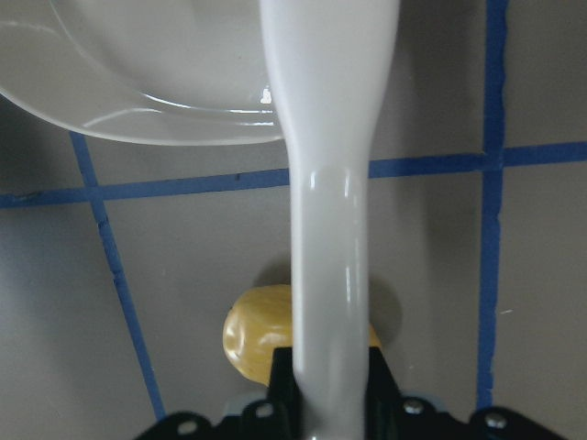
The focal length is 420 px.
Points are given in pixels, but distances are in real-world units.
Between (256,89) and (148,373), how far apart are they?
232 mm

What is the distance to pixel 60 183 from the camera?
277mm

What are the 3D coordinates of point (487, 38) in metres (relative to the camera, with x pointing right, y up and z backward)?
(0.089, 0.084, -0.198)

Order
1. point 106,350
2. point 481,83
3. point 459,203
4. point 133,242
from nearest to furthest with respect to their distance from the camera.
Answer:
1. point 481,83
2. point 459,203
3. point 133,242
4. point 106,350

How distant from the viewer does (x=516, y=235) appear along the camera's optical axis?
9.04 inches

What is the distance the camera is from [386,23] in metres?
0.120

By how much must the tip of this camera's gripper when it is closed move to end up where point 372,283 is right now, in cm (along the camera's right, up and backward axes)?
(3.4, 2.0, -9.8)

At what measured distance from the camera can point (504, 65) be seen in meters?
0.202

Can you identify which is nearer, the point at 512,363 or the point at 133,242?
the point at 512,363

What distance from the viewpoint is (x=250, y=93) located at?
22.7cm

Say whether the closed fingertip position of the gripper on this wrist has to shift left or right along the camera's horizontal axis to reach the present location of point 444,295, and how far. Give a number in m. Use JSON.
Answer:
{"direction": "right", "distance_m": 0.075}

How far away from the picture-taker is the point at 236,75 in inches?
8.85

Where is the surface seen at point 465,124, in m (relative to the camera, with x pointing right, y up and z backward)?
(0.084, 0.047, -0.214)

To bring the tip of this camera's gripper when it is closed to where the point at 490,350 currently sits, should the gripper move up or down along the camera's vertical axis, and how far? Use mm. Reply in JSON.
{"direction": "down", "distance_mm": 21}

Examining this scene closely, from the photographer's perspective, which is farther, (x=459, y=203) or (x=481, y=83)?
(x=459, y=203)

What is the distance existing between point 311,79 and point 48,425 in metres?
0.407

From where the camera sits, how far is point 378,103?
124 millimetres

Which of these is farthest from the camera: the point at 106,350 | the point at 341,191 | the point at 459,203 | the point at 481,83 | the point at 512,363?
the point at 106,350

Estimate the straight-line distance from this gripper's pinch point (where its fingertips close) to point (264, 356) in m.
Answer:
0.075

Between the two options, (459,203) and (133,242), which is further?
(133,242)

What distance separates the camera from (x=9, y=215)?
29.7 centimetres

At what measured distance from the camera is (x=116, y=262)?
0.954 ft

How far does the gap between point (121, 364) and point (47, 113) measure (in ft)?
0.656

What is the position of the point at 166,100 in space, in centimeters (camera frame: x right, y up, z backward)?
(-7.4, 6.5, -23.7)

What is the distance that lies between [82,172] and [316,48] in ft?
0.694

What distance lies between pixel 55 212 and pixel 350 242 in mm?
244

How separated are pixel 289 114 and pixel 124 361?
0.922 ft
